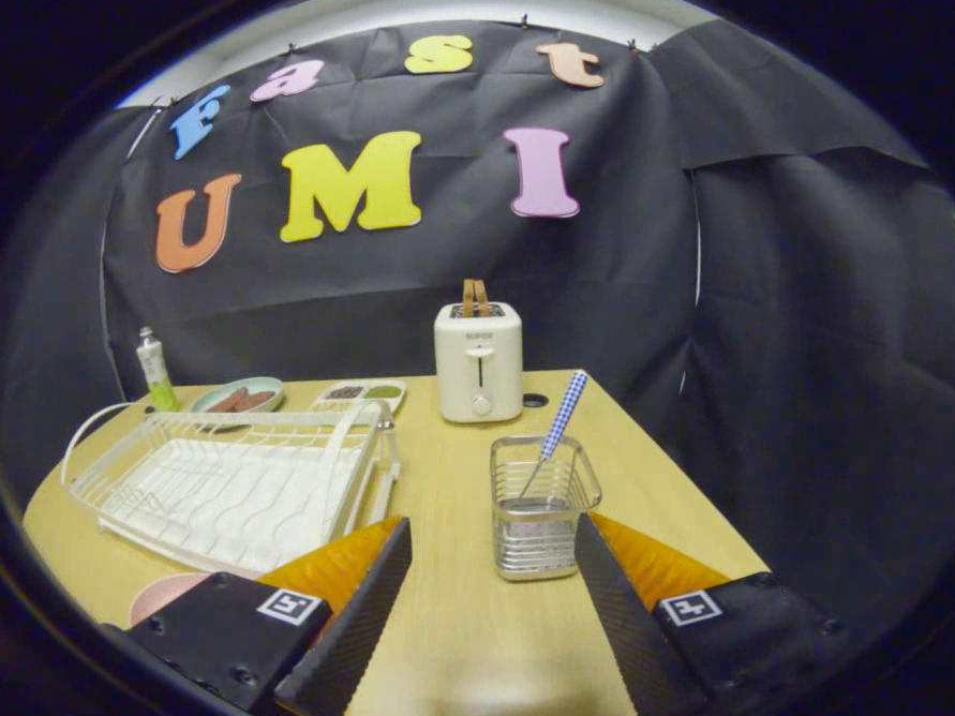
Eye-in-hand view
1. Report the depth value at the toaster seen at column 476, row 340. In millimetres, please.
460
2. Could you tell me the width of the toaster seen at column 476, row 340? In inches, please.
4.7
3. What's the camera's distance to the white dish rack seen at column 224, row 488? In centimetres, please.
29.4
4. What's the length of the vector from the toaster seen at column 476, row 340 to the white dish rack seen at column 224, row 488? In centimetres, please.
39.9
